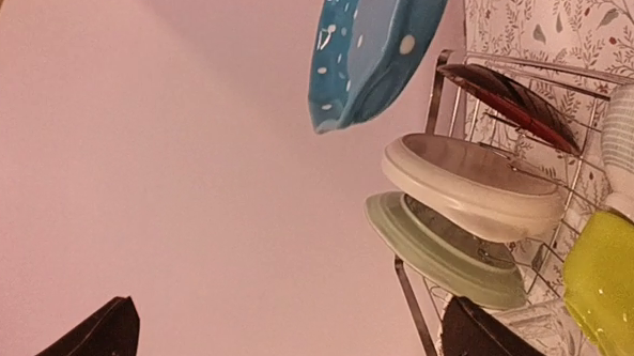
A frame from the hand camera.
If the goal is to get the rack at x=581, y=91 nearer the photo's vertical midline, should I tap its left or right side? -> right
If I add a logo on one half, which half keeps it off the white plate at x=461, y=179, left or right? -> left
